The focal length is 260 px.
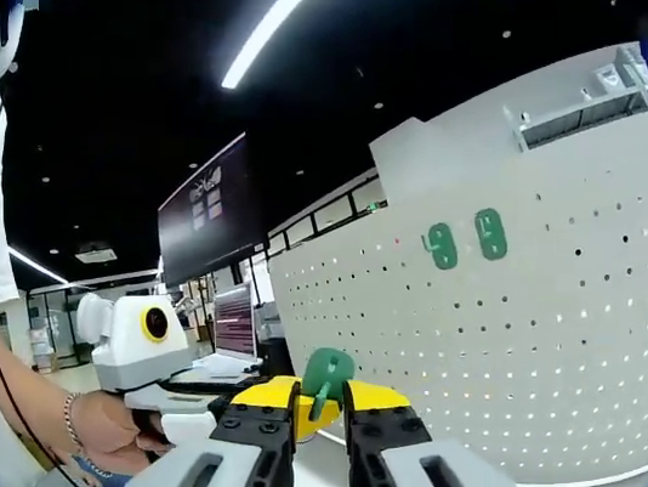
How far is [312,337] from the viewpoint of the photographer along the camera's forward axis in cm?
40.6

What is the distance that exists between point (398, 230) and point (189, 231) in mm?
766

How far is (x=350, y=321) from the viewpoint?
0.335 meters

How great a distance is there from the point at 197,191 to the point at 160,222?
31.3 centimetres

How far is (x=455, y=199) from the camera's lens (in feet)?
0.711

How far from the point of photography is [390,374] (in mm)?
287

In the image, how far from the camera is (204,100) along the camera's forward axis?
1.968m

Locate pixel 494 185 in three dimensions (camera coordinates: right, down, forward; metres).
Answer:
(0.149, -0.053, 0.186)

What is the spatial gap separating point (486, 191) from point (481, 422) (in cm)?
24.0

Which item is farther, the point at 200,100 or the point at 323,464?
the point at 200,100

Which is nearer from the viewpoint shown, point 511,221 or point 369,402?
point 369,402

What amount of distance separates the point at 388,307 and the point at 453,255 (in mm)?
101

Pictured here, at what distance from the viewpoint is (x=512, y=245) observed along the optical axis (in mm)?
178

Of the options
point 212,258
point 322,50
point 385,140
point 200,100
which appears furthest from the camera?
point 385,140

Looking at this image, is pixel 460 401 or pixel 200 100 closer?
pixel 460 401

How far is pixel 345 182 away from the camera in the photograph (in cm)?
410.8

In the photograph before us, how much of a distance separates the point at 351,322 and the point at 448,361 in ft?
0.471

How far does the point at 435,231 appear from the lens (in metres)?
0.237

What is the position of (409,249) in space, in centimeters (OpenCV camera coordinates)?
(9.0, 0.6, 26.1)

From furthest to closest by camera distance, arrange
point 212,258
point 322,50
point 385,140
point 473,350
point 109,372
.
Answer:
1. point 385,140
2. point 322,50
3. point 212,258
4. point 473,350
5. point 109,372

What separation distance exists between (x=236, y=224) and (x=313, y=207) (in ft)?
13.016

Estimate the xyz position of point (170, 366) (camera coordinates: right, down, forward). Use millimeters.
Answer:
(-109, 86, 143)

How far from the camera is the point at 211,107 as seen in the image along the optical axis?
2.091m
